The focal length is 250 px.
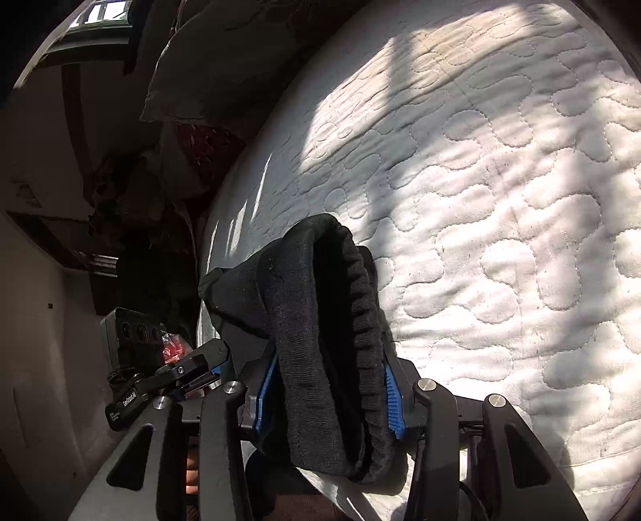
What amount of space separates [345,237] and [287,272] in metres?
0.03

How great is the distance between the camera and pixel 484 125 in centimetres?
7.7

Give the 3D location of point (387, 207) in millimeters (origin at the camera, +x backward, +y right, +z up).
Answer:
(-124, 32, 35)

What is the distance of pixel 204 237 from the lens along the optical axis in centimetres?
59.7

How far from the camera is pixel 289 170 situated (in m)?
0.22

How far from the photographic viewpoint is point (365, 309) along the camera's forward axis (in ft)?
0.32

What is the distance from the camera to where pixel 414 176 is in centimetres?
11.0

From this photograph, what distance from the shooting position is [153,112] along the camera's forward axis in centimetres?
26.8

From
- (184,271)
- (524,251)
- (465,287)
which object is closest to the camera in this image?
(524,251)

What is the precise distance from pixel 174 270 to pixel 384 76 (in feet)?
3.14

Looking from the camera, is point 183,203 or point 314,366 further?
point 183,203

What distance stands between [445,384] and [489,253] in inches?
2.24

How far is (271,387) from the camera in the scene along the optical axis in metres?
0.08

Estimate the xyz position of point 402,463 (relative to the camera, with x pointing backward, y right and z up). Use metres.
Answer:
(-0.097, 0.040, -0.098)

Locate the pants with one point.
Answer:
(320, 313)

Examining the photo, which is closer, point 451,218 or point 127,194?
point 451,218

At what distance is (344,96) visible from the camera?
0.528 feet

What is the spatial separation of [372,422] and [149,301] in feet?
2.81
